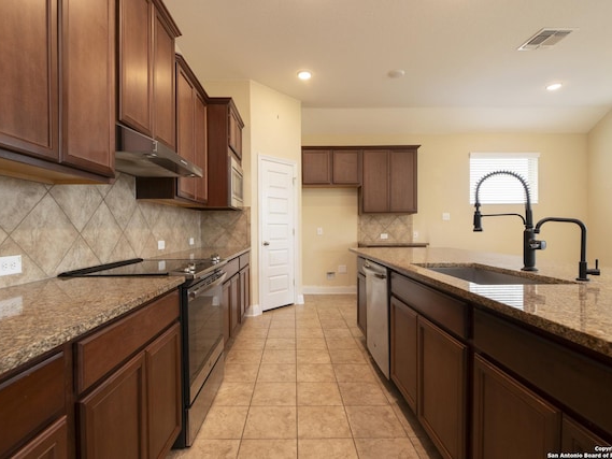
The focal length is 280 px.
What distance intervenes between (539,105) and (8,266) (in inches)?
254

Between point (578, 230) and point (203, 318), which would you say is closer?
point (203, 318)

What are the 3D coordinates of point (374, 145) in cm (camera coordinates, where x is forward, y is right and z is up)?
(483, 116, 144)

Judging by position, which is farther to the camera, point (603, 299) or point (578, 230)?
point (578, 230)

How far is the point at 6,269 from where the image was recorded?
1.13 metres

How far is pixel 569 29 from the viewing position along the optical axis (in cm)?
280

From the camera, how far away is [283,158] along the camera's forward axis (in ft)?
12.9

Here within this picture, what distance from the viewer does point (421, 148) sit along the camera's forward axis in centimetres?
510

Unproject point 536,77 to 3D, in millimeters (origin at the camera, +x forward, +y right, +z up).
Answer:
(3713, 2952, 1954)

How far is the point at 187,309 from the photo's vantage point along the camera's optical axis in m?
1.42

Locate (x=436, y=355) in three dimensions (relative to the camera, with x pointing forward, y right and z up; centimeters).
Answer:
(131, 59, -58)

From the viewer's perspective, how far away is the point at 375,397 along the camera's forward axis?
1.91m

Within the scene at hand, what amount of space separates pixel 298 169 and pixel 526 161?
4.33 meters

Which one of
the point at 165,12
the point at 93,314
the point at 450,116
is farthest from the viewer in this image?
the point at 450,116

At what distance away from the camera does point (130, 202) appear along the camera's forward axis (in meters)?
2.06

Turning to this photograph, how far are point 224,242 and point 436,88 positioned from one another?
140 inches

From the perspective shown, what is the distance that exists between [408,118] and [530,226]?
380cm

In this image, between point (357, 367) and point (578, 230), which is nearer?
point (357, 367)

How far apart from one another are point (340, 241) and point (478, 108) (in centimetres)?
311

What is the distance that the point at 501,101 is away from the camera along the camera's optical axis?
4.37 m

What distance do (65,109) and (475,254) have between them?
2.71 m

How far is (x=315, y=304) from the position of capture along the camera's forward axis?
13.6 feet

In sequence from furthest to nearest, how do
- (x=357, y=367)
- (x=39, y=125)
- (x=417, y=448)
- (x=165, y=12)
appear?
1. (x=357, y=367)
2. (x=165, y=12)
3. (x=417, y=448)
4. (x=39, y=125)
